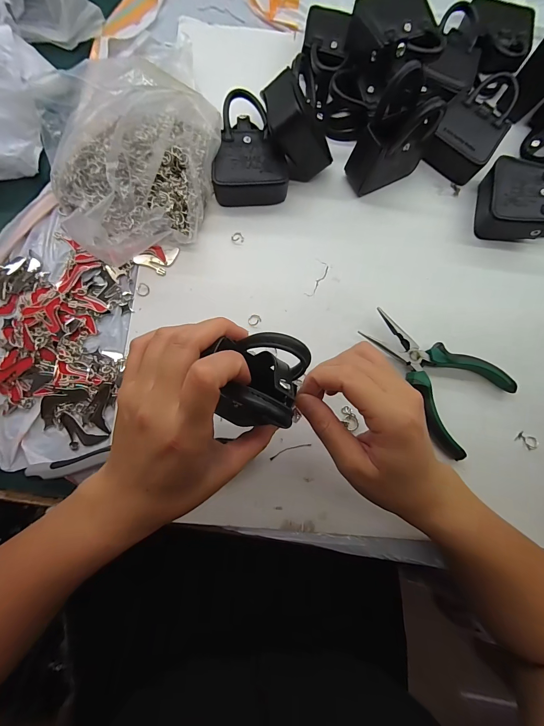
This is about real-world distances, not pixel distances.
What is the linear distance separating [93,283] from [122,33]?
0.295 m

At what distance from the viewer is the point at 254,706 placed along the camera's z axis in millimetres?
584

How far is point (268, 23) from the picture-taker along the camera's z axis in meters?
0.379

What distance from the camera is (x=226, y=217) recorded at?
0.333 m

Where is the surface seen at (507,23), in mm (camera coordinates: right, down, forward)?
(269, -387, 353)

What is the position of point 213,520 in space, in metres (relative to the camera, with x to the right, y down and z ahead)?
(-0.054, 0.144, 0.283)

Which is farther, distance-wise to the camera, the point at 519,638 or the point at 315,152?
the point at 315,152

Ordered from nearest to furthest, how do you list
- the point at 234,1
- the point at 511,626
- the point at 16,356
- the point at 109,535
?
1. the point at 109,535
2. the point at 511,626
3. the point at 16,356
4. the point at 234,1

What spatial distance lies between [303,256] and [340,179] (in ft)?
0.336

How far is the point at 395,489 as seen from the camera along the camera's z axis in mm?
204

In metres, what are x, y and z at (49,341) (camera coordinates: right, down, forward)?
(-0.216, -0.021, 0.300)

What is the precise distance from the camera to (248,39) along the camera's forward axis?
375 millimetres

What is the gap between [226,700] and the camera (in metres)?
0.586

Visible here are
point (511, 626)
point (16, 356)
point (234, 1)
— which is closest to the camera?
point (511, 626)

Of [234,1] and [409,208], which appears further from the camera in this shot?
[234,1]

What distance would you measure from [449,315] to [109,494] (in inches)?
14.00

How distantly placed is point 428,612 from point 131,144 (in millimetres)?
792

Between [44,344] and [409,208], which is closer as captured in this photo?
[44,344]

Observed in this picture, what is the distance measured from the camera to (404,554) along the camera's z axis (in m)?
0.290

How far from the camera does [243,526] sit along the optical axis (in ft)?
0.940

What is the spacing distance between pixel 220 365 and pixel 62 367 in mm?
216

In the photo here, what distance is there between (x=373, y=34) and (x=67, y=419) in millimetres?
474

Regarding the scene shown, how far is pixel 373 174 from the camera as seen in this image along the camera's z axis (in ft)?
1.038
